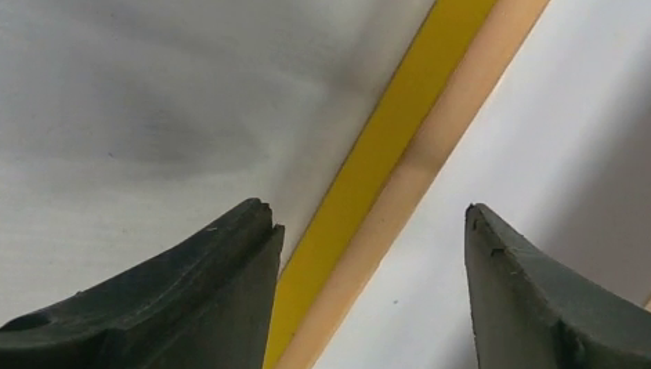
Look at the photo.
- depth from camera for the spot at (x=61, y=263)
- Around 16.6 centimeters
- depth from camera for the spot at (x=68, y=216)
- Around 15.7 centimeters
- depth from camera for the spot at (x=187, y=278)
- Around 9.6 centimeters
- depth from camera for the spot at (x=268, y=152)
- Around 16.4 centimeters
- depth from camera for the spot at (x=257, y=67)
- Around 14.6 centimeters
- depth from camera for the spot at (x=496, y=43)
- Around 13.7 centimeters
